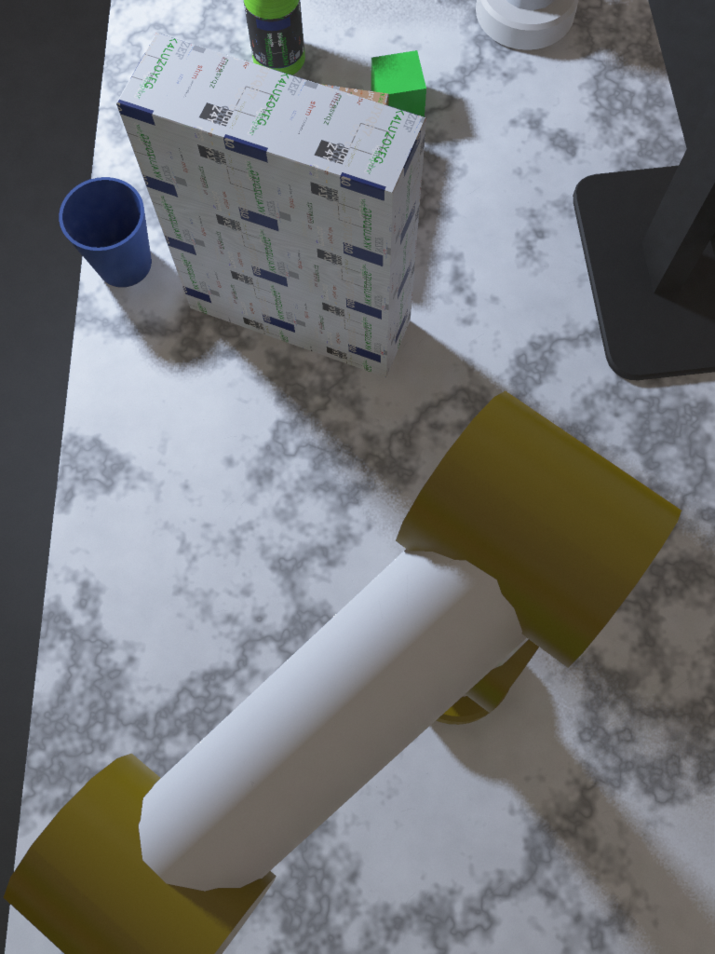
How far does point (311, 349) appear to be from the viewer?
0.918 meters

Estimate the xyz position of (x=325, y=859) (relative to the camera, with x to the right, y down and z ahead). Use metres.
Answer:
(-0.025, 0.303, 0.781)

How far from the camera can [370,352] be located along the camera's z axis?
874 millimetres

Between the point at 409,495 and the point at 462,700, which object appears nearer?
the point at 462,700

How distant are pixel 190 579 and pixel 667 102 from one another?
2.218 feet

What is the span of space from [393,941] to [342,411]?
0.444 metres

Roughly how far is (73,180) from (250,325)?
1.288 m

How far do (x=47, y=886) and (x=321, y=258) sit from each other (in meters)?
0.512

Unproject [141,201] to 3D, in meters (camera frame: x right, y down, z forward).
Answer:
(-0.193, -0.245, 0.877)

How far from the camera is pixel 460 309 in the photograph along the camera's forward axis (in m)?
0.933

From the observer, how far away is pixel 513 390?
906 mm

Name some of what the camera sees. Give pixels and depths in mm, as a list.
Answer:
- cube (400, 81): 961 mm
- box (280, 198): 695 mm

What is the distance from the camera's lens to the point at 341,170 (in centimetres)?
64.4

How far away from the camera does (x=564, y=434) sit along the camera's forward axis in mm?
354

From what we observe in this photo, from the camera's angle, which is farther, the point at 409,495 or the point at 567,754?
the point at 409,495

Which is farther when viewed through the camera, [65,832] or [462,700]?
[462,700]

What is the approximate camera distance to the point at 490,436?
338 millimetres

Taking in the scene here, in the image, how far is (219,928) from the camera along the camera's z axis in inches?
13.77
